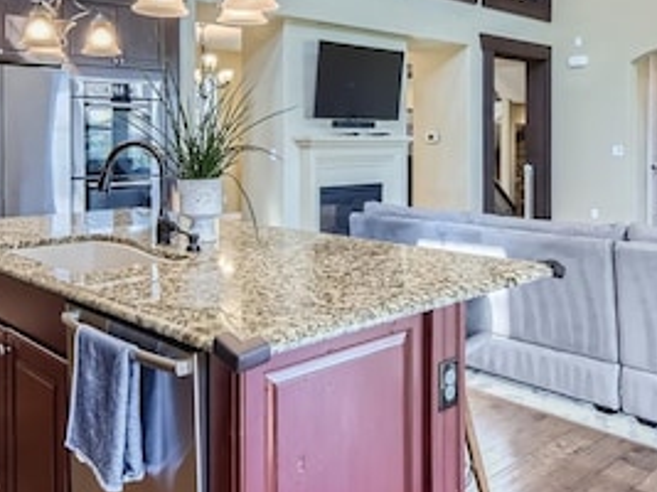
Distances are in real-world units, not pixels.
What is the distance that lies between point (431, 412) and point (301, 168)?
4.73 metres

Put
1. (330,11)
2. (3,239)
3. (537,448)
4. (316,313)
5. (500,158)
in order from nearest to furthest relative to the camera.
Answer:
(316,313) → (3,239) → (537,448) → (330,11) → (500,158)

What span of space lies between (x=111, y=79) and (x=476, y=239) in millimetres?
2587

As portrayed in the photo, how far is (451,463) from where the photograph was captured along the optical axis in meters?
1.89

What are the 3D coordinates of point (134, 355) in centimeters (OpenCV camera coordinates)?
(-41, 22, 150)

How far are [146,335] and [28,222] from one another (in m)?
1.79

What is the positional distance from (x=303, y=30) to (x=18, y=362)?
4.76 m

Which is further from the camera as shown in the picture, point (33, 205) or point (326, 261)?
point (33, 205)

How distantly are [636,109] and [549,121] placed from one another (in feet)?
3.23

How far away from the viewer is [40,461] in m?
2.05

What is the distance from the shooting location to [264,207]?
6346 mm

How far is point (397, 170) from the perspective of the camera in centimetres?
730

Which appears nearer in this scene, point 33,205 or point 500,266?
point 500,266

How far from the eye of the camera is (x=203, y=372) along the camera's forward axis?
145 cm

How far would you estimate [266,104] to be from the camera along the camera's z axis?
6.26m

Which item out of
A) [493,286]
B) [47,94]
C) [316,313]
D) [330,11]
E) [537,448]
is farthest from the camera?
[330,11]

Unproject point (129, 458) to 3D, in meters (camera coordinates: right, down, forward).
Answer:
(-0.42, 0.44, 1.54)

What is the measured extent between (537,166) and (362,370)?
7853mm

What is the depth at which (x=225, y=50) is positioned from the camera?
7.54 m

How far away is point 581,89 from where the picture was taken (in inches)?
342

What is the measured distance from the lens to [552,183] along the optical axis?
355 inches

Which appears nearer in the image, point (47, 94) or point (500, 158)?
point (47, 94)

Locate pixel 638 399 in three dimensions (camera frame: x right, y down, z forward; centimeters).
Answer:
(133, 64, 332)
